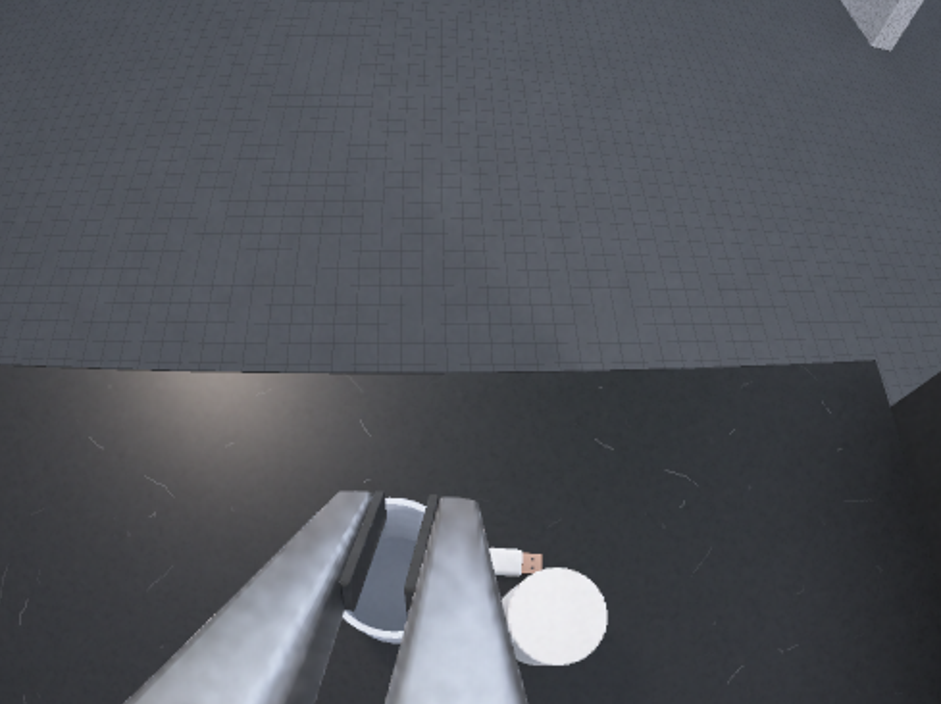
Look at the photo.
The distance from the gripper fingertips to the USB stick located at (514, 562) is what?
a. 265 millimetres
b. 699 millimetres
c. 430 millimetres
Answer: a.
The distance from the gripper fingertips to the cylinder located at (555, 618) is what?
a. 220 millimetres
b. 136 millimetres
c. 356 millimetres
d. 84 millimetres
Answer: a.
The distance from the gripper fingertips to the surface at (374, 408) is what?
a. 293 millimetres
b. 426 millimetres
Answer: a.
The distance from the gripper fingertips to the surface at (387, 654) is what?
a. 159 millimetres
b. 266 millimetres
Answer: b.
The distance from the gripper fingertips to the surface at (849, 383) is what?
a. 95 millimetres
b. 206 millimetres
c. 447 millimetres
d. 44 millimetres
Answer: c.
